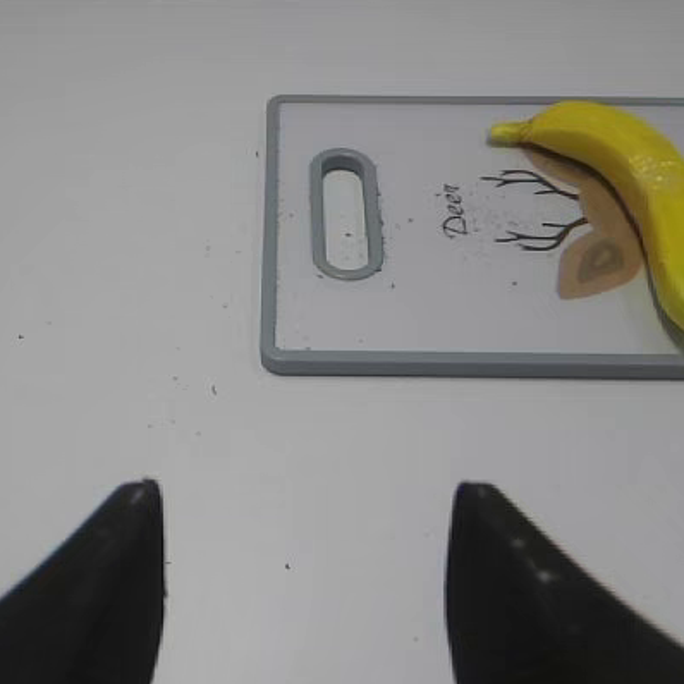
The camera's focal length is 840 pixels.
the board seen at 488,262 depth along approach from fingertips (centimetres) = 35.0
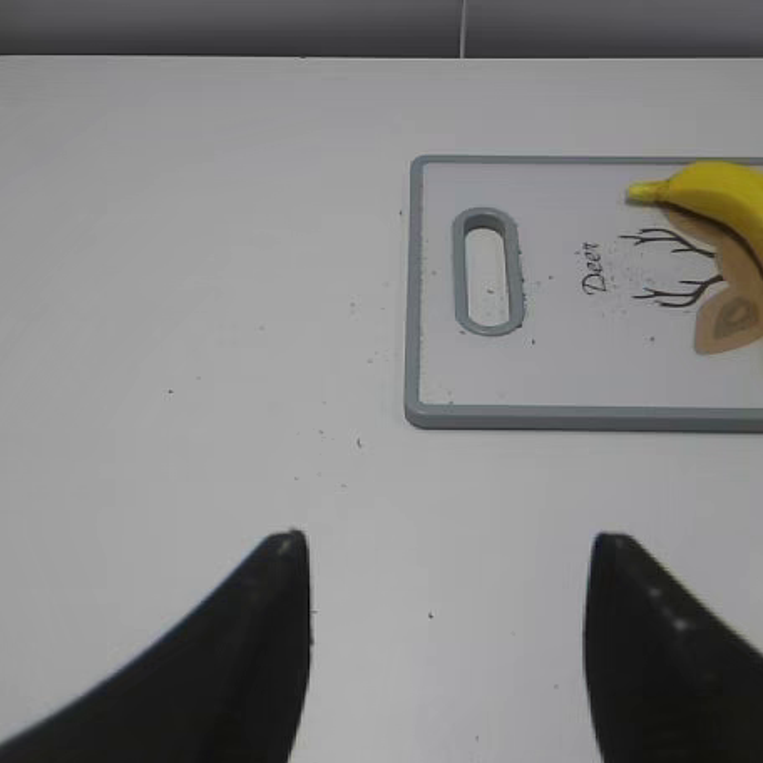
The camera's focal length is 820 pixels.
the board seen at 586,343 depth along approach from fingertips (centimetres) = 33.2
